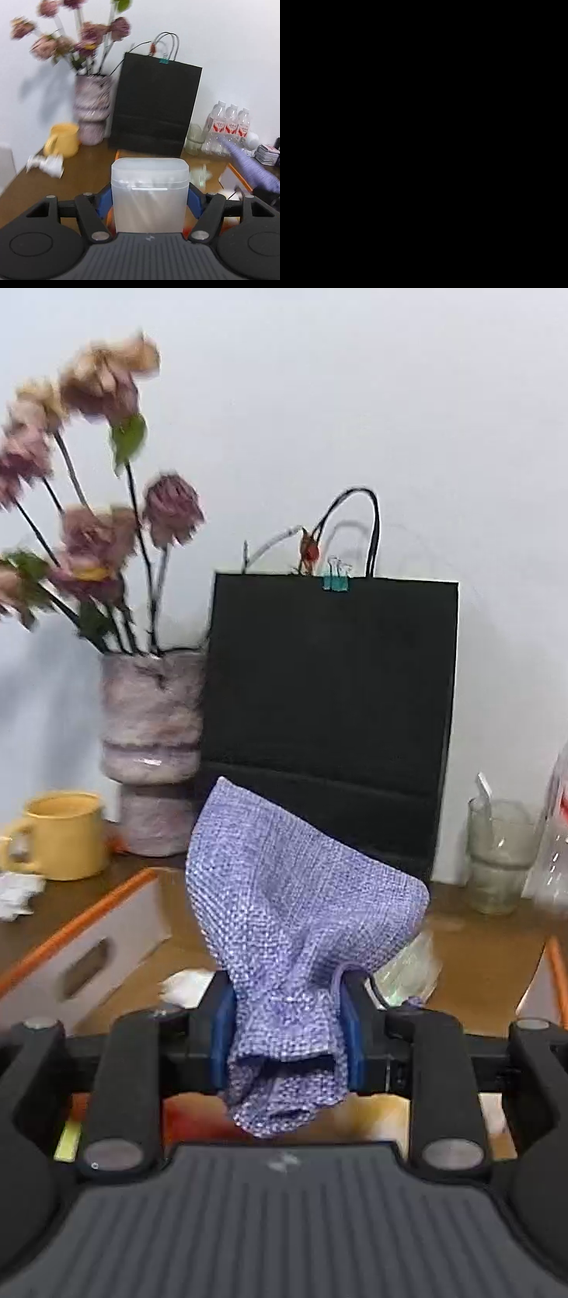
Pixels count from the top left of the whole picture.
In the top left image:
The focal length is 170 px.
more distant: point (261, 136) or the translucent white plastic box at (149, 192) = point (261, 136)
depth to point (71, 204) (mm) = 92
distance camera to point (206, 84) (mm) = 612
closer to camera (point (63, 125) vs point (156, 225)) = point (156, 225)
